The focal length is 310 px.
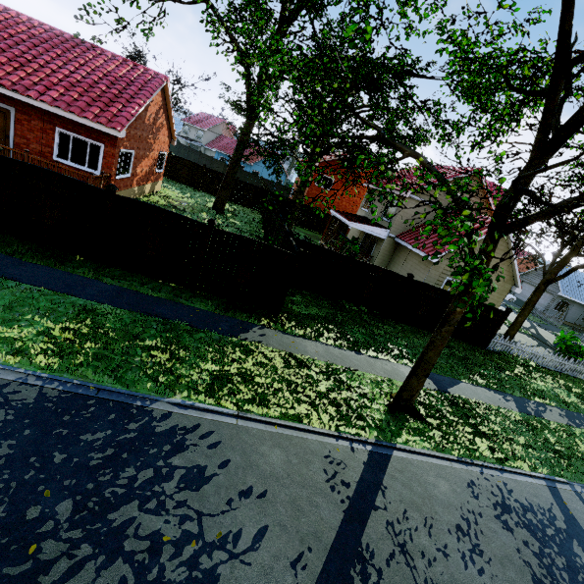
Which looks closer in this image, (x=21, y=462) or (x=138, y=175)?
(x=21, y=462)

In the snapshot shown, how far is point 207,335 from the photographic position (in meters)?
8.90

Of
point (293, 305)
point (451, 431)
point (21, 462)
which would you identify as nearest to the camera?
point (21, 462)

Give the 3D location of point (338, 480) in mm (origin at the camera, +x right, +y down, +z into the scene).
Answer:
(909, 3745, 6203)

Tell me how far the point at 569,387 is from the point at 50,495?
2177 cm

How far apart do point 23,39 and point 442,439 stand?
23.9 m

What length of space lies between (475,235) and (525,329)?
104 feet

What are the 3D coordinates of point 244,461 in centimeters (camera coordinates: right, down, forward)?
(-88, 317, 580)

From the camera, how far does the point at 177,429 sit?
5891 mm

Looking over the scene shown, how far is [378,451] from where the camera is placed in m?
7.40

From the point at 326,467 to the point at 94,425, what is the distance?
174 inches

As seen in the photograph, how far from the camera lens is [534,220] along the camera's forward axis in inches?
273

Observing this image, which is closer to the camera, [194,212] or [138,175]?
[138,175]

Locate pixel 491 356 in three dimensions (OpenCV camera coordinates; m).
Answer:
(10.34, 3.39, 16.48)

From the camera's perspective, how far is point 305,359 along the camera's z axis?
31.6 ft

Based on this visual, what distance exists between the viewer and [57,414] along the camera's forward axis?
5270mm

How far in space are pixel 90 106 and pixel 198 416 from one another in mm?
14904

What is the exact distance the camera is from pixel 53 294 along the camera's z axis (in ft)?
26.2

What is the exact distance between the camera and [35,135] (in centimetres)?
1389

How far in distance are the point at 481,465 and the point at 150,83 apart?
21.4m

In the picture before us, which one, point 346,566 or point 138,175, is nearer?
point 346,566

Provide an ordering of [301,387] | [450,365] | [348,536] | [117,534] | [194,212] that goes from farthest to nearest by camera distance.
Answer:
[194,212], [450,365], [301,387], [348,536], [117,534]

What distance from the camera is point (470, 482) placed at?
761 cm
